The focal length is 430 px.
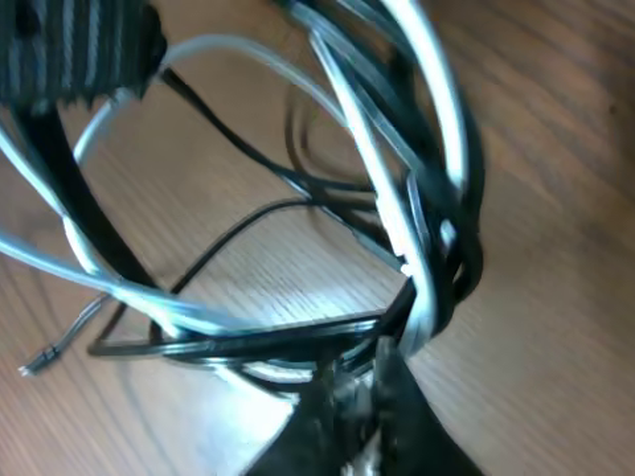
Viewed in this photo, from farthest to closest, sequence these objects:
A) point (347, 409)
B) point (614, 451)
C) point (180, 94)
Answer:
1. point (180, 94)
2. point (614, 451)
3. point (347, 409)

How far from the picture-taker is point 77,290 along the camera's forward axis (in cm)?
30.4

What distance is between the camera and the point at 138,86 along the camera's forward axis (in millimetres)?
78

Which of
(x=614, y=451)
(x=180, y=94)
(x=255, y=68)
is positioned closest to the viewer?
(x=614, y=451)

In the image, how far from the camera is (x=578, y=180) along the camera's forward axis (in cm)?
18.9

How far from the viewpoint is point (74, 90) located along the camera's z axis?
0.075 meters

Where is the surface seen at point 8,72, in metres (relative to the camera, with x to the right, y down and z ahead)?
(-0.048, -0.026, 0.070)

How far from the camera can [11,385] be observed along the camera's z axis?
324 millimetres

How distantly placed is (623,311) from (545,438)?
0.068 metres

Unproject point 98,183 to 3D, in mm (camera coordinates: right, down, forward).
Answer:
(-148, -37, 302)

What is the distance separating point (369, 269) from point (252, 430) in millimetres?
115

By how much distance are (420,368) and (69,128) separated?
28.8 centimetres

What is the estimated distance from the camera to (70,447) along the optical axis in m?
0.300

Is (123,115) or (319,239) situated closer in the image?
(319,239)

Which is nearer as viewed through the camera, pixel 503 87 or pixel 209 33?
pixel 503 87

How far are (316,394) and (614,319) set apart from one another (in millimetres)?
166

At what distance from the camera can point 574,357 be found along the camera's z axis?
0.608 ft

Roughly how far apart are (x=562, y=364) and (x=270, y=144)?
0.190 meters

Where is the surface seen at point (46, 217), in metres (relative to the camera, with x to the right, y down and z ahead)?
(-0.192, -0.015, 0.319)

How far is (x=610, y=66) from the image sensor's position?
7.32 inches

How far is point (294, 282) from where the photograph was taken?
241mm

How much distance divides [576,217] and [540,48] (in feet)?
0.275

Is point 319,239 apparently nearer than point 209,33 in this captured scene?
Yes
